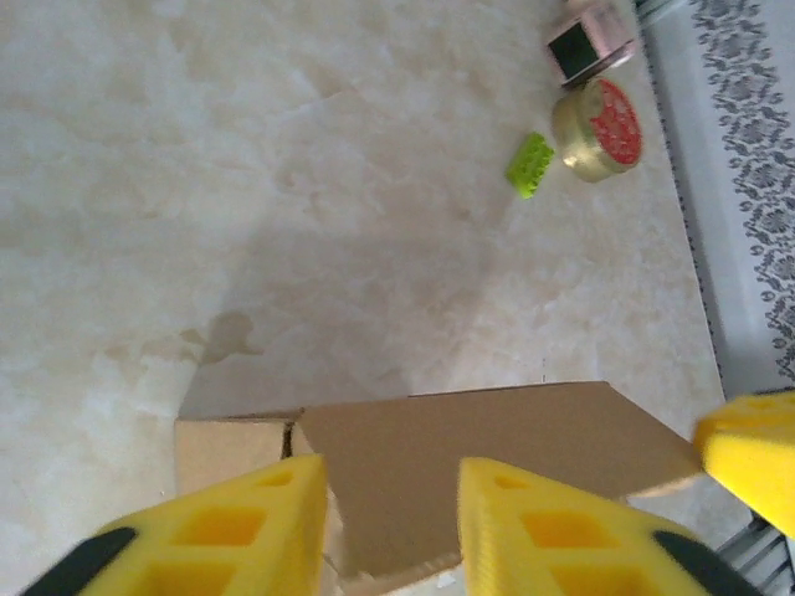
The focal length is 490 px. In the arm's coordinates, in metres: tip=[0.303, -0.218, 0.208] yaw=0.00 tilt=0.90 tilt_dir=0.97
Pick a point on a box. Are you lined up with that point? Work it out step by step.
Box: at (393, 452)
Spot straight below the gripper: (222, 454)
Gap right in the image ~ 0.026 m
Gap up in the image ~ 0.003 m
Image right, in the arm's axes = (cos(yaw), sin(yaw)) = (cos(0.00), sin(0.00)) = (1.000, 0.000)
Image up, in the arm's axes = (-sin(yaw), cos(yaw)) = (0.000, 1.000)
Move = gap right * image right + gap up * image up = 0.026 * (1.000, 0.000) + 0.003 * (0.000, 1.000) = (0.026, 0.003) m
Target = tip + move = (0.303, -0.218) + (0.026, 0.003) = (0.329, -0.215) m
Length of the move = sqrt(0.026**2 + 0.003**2) = 0.026 m
Lined up (within 0.02 m)? 0.026 >= 0.02, so no
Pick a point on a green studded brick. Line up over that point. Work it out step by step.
Green studded brick: at (528, 167)
Spot straight below the gripper: (222, 454)
Gap right in the image ~ 0.271 m
Gap up in the image ~ 0.239 m
Image right, in the arm's axes = (cos(yaw), sin(yaw)) = (cos(0.00), sin(0.00)) = (1.000, 0.000)
Image up, in the arm's axes = (-sin(yaw), cos(yaw)) = (0.000, 1.000)
Move = gap right * image right + gap up * image up = 0.271 * (1.000, 0.000) + 0.239 * (0.000, 1.000) = (0.271, 0.239) m
Target = tip + move = (0.303, -0.218) + (0.271, 0.239) = (0.574, 0.021) m
Length of the move = sqrt(0.271**2 + 0.239**2) = 0.361 m
Lined up already (within 0.02 m)? 0.361 >= 0.02, so no
